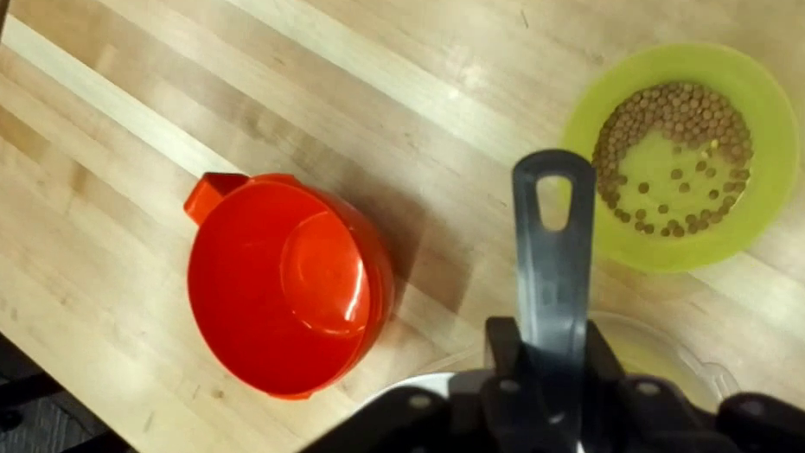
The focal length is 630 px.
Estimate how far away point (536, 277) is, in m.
0.15
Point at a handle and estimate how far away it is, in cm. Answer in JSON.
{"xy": [553, 250], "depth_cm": 14.7}
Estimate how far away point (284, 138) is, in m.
0.47
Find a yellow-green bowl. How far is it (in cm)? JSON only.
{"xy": [706, 64], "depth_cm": 33.2}
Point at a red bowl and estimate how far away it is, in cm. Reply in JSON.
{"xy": [288, 271], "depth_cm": 47.8}
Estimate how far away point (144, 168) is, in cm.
52.0
